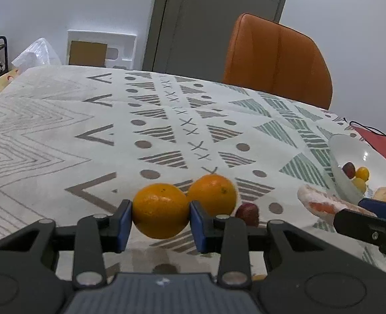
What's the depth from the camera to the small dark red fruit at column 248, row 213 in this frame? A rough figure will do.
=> 20 centimeters.
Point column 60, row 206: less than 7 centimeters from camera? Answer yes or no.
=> No.
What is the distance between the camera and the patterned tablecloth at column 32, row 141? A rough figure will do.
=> 22 centimeters.
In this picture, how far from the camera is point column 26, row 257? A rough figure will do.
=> 6 centimeters.
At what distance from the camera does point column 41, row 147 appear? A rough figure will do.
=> 21 centimeters.
